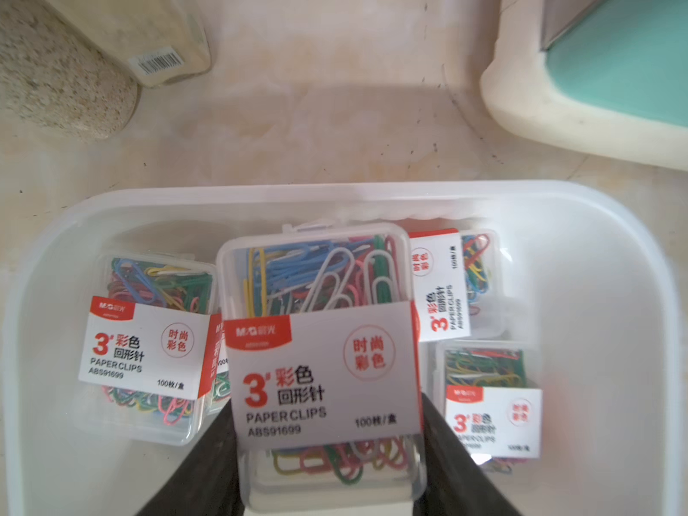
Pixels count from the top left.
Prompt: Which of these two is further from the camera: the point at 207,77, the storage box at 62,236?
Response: The point at 207,77

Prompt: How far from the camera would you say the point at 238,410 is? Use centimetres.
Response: 7.2 centimetres

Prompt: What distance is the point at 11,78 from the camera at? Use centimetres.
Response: 9.7 centimetres

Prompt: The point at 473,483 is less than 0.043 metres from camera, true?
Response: No

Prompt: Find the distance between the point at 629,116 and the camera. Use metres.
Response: 0.136 metres

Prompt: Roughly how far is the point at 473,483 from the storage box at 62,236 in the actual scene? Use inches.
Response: 5.5 inches

